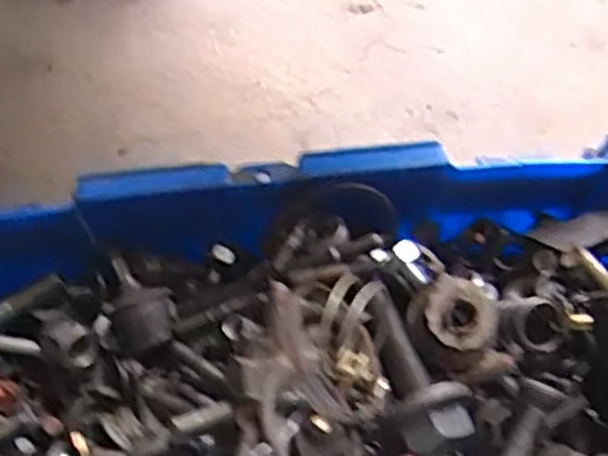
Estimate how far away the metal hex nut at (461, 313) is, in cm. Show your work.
Edges: (461, 276), (461, 354)
Physical size: about 3.4 cm
Size in pixels = 354 - 276 = 78 px
Focal length: about 790 px
Depth = focal length * physical size / size in pixels = 790 * 3.4 / 78 = 34.4 cm
